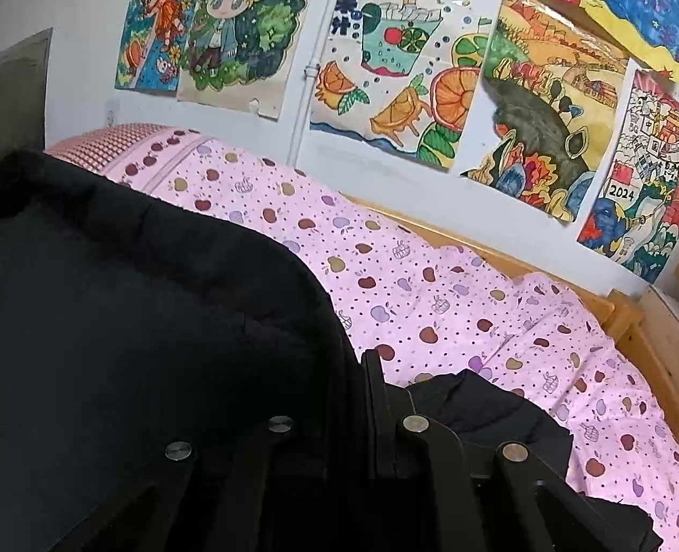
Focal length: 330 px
The depth of the surface at column 348, row 269 is 381 mm.
From the viewpoint of this photo, the surface at column 495, row 409 is 232 mm away.
From the camera's viewpoint, the closer of the surface at column 496, row 115 and the surface at column 587, row 414 is the surface at column 587, row 414.
